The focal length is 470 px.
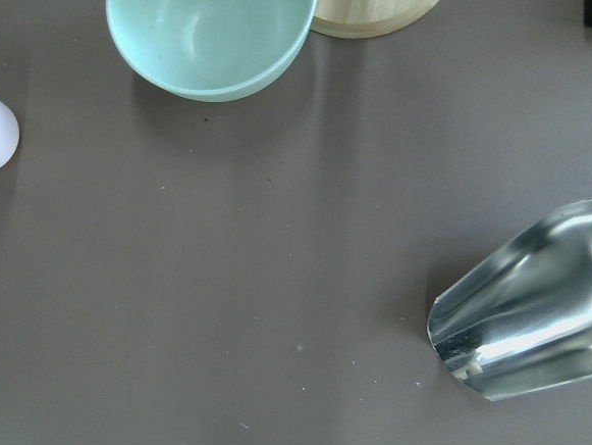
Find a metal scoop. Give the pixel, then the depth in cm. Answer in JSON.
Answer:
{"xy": [539, 310], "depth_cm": 28.8}

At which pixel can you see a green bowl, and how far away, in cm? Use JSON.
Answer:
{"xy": [212, 34], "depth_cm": 35.5}

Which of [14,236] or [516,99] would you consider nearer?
[516,99]

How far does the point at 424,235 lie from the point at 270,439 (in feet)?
0.572

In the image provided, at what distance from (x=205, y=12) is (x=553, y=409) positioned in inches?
14.56

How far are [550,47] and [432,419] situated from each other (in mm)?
270

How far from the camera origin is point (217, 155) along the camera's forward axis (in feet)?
1.136

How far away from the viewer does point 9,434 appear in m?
0.334

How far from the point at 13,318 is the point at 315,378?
22.5cm

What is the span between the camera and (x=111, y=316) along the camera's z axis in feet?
1.110

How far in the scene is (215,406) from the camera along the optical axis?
1.063 ft

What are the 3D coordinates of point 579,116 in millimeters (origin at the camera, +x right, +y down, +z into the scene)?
(195, -73, 325)

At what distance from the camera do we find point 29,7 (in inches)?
14.80

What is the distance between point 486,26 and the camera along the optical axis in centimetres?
34.0

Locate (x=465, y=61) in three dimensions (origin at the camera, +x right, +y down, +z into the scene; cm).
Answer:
(12.1, -11.5, 33.8)

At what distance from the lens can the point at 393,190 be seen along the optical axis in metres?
0.331

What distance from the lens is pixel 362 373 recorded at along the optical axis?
1.043 feet

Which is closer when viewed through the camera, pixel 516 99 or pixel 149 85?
pixel 516 99
